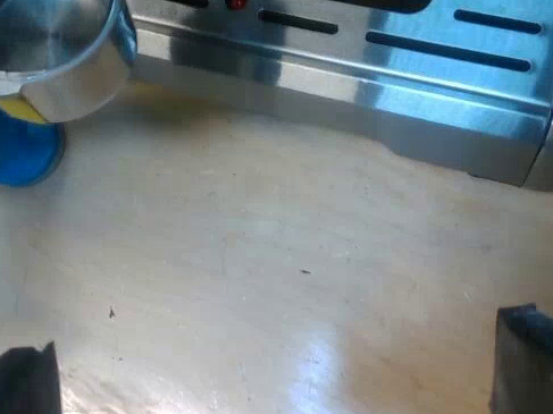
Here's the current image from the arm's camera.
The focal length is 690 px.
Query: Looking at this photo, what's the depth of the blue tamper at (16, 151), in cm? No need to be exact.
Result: 36 centimeters
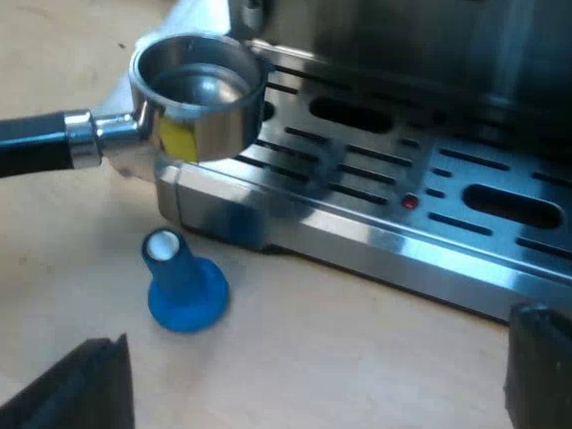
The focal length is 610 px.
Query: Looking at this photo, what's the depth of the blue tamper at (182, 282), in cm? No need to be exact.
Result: 34 centimeters
